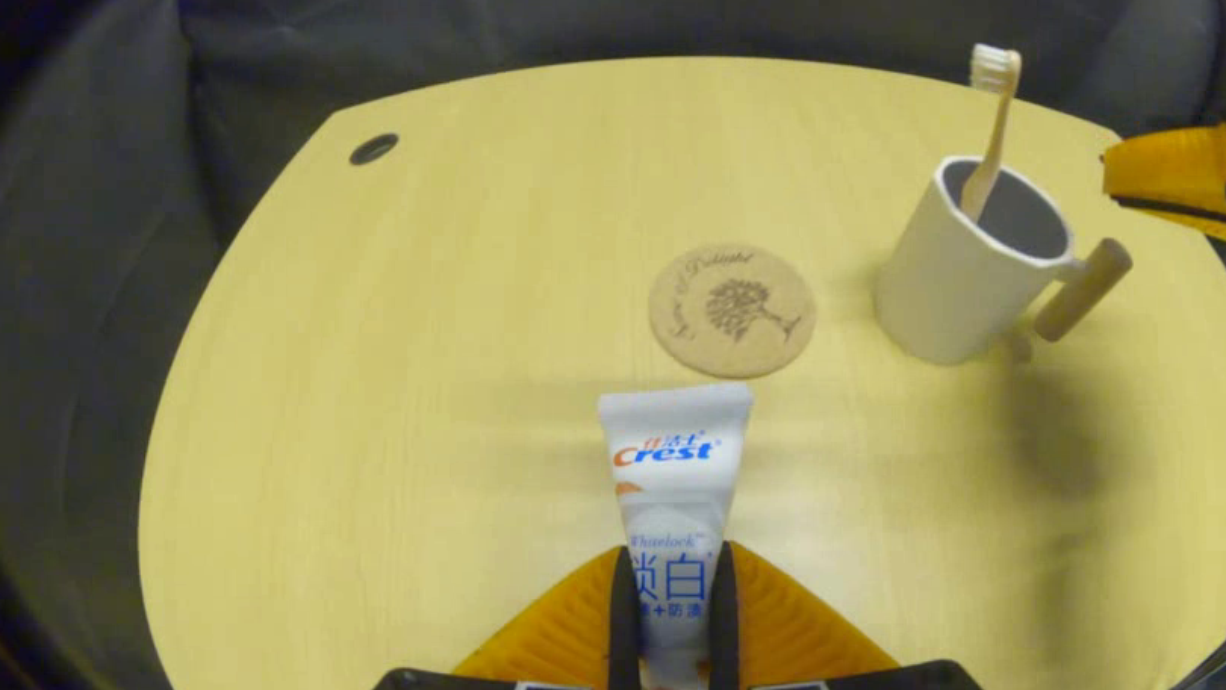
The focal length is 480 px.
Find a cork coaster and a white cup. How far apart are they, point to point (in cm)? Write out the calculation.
Cork coaster: pixel (730, 301), depth ≈ 26.8 cm
White cup: pixel (966, 274), depth ≈ 19.3 cm
Offset in the image plane ≈ 10.7 cm
Depth offset = 26.8 − 19.3 = 7.5 cm
Total distance = √(offset in the image plane² + depth offset²) = √(10.7² + 7.5²) = 13.1 cm
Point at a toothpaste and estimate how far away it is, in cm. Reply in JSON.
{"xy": [677, 430], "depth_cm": 13.6}
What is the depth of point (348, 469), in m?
0.22
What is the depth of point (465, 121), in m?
0.40
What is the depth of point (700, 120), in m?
0.38
